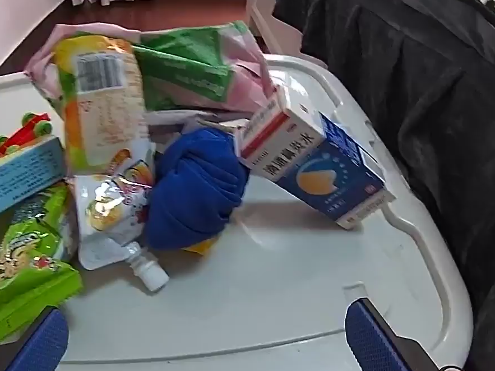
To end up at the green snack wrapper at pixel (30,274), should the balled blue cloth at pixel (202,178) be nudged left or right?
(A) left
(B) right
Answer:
A
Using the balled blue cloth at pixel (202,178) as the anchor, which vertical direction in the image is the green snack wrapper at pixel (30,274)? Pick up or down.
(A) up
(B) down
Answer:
B
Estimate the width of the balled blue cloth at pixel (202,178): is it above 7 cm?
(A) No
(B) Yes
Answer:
A
